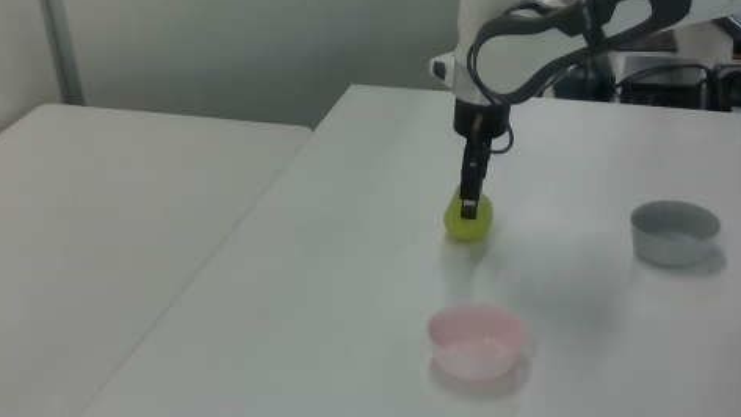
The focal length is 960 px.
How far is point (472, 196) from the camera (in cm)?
131.8
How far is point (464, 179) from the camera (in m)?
1.30
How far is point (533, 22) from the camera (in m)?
1.06
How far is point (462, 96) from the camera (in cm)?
125.7
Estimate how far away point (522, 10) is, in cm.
111.4
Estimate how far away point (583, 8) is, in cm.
102.1
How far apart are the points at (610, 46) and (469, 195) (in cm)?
33.0
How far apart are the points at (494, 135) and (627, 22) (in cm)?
30.2
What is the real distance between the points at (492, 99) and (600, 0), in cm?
24.8
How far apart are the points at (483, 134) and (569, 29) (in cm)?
25.7
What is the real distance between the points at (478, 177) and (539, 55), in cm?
24.5
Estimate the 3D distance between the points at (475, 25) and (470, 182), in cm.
20.9
